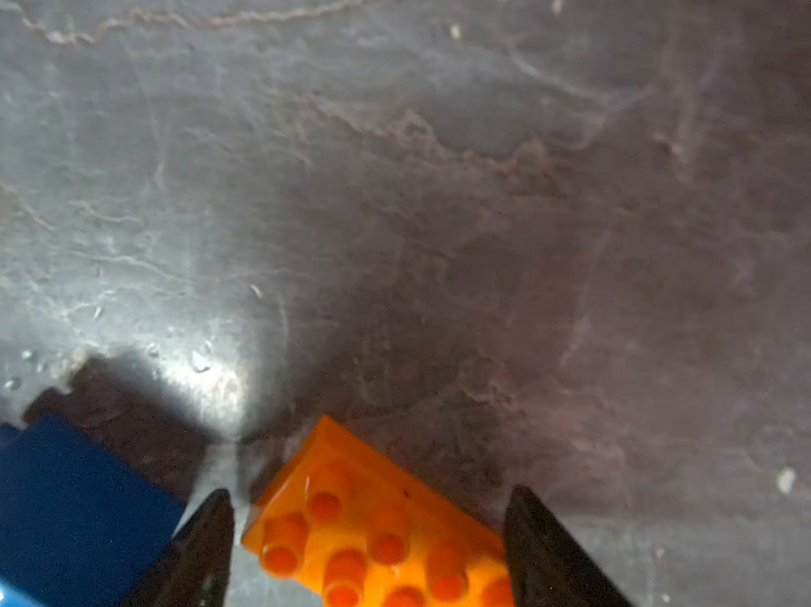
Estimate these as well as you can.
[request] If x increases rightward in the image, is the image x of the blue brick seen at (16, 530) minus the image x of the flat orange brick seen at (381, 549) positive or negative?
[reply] negative
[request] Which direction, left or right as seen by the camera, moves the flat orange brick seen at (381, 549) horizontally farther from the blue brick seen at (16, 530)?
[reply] right
